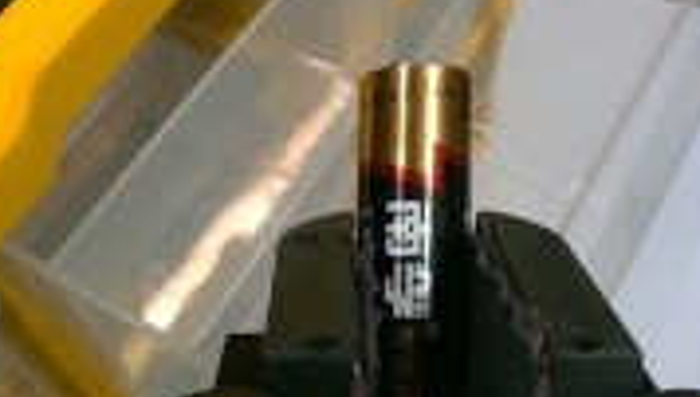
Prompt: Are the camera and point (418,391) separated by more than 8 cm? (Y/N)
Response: Y

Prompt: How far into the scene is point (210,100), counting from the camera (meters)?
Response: approximately 0.161 m

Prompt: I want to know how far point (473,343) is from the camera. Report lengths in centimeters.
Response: approximately 9.8 cm

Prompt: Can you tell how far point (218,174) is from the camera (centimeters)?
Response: approximately 17.6 cm

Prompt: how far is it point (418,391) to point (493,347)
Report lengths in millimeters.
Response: approximately 12 mm

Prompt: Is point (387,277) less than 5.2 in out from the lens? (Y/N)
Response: Y

